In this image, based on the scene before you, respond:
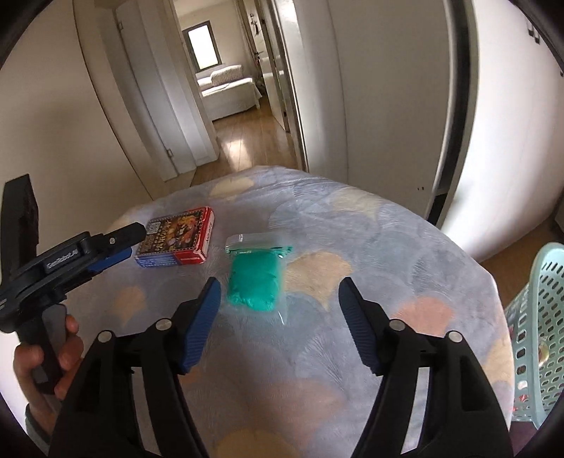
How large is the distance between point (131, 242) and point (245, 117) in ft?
10.81

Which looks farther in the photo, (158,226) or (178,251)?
(158,226)

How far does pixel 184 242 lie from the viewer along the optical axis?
0.19 metres

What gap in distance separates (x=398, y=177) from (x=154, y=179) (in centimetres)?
114.0

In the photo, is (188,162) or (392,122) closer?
(392,122)

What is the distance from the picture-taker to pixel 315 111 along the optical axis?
0.75m

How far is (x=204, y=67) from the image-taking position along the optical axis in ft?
11.51

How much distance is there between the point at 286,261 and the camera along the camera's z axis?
18.6 centimetres

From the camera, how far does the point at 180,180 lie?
78.94 inches

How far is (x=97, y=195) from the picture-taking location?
57.7 cm

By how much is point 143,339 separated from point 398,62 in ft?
1.94

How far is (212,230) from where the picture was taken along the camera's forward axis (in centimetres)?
22.6

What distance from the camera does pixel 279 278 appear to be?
0.526 feet

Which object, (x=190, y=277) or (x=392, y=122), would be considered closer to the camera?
(x=190, y=277)

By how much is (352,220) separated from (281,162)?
170.7cm

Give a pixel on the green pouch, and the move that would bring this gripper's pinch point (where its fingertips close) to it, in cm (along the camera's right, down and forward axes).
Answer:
[256,280], offset (-2.1, 0.2, 2.8)

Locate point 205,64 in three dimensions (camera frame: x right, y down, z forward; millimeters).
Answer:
(-1650, -3541, 3465)

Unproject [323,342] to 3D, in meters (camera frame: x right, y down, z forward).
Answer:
(0.029, 0.081, 0.137)
